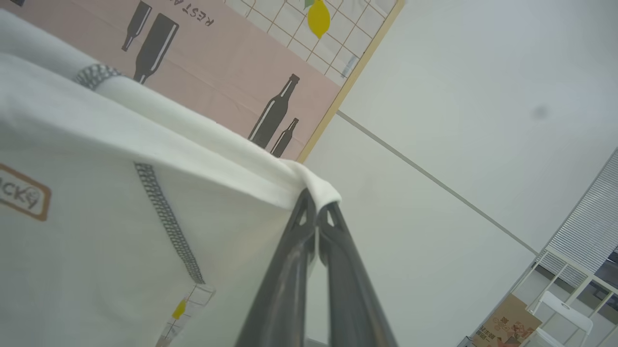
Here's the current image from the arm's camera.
The spot at 485,86 is at a depth of 0.765 m.
Of the spot at 447,313 and the spot at 386,79, the one nearer the lens is the spot at 386,79.
The z-distance from the camera to the spot at 205,31 is 0.495 m.
Out of the spot at 414,70 and the spot at 226,16, the one further from the camera is the spot at 414,70.
